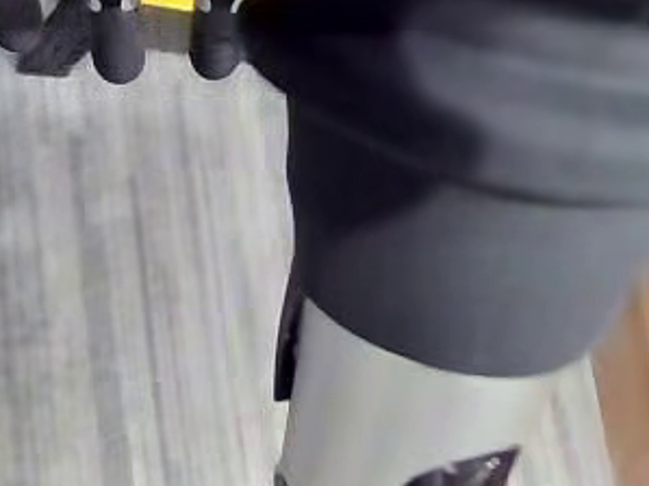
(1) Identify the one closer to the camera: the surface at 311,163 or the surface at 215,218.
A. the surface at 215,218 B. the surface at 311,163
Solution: B
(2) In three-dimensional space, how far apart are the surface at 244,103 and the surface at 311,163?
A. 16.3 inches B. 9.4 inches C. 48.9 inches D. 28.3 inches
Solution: D
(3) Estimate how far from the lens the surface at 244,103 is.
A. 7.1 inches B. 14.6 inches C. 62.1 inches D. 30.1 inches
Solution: D
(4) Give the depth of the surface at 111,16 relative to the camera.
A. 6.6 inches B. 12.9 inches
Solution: A
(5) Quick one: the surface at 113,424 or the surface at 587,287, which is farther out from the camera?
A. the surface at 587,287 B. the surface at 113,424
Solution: B
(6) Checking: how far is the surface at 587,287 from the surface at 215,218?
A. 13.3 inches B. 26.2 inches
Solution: B
